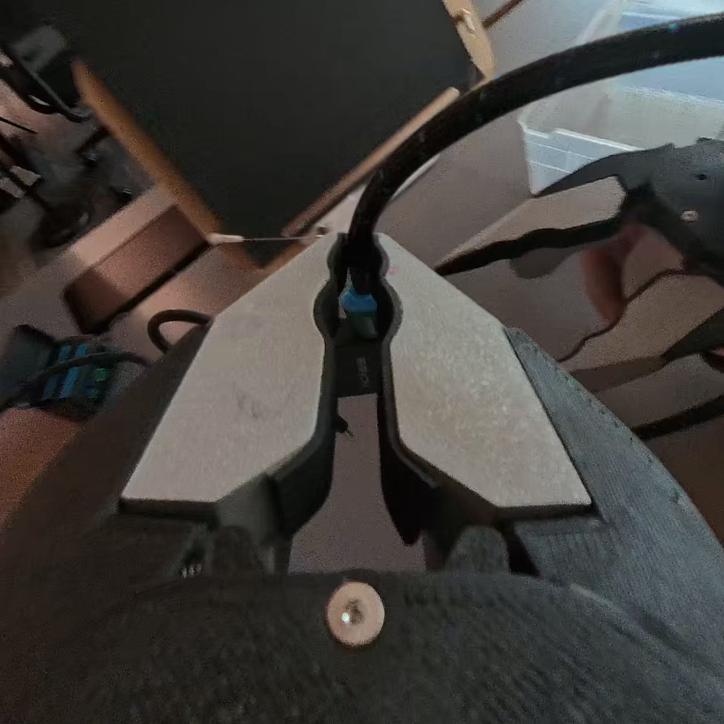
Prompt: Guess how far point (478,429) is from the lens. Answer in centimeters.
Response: 7.7 centimeters.

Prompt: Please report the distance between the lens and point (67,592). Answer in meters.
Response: 0.061 meters.

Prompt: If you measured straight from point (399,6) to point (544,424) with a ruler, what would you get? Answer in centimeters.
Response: 44.0 centimeters.

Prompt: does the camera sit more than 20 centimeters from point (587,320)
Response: Yep.

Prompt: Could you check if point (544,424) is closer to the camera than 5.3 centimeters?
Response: Nope.

